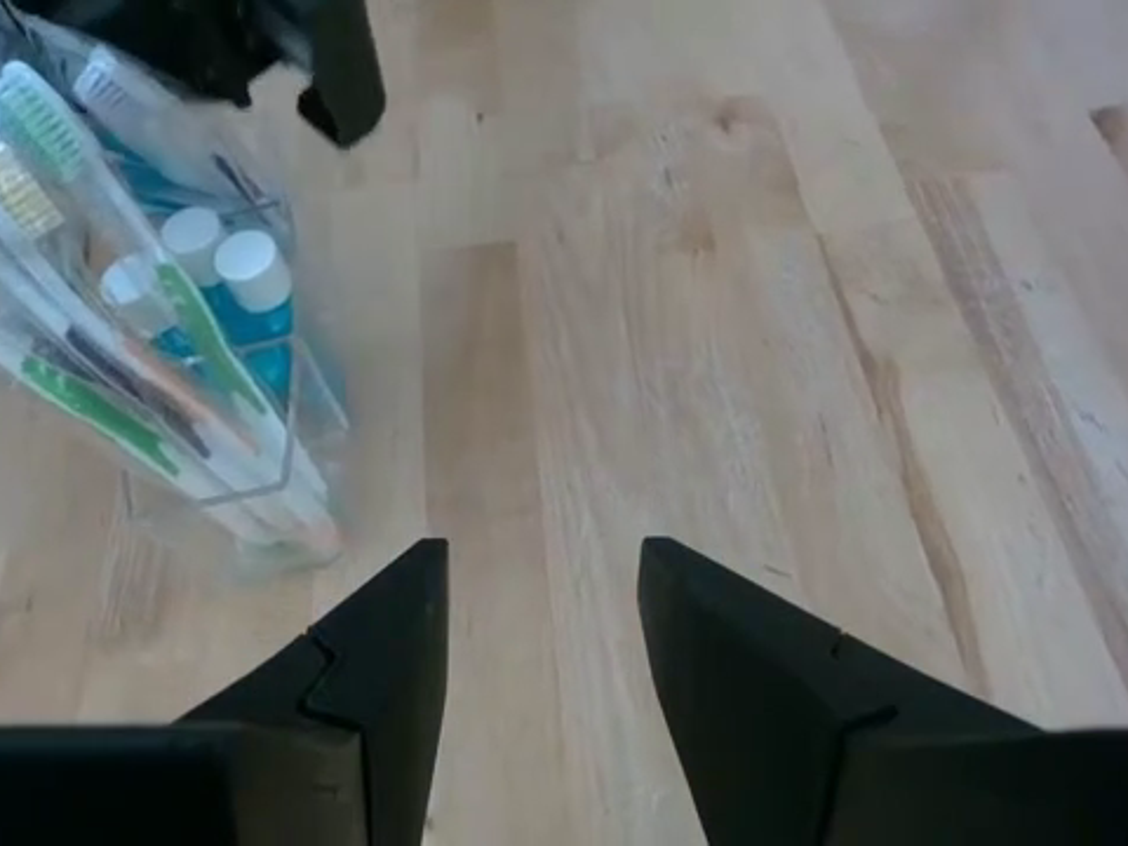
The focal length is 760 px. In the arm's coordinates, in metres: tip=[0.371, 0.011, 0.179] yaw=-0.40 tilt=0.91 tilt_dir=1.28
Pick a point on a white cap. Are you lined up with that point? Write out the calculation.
White cap: pixel (252, 266)
Going straight down, the gripper lands at: (571, 757)
Gap right in the image ≈ -0.097 m
Gap up in the image ≈ 0.144 m
Image right, in the arm's axes = (cos(yaw), sin(yaw)) = (cos(-0.40), sin(-0.40)) = (0.921, -0.389)
Image up, in the arm's axes = (-sin(yaw), cos(yaw)) = (0.389, 0.921)
Move = gap right × image right + gap up × image up = -0.097 × (0.921, -0.389) + 0.144 × (0.389, 0.921) = (-0.033, 0.170) m
Target = tip + move = (0.371, 0.011) + (-0.033, 0.170) = (0.338, 0.181) m
Distance to move = √((-0.033)² + 0.170²) = 0.173 m
Lined up (within 0.02 m)? 0.173 ≥ 0.02, so no
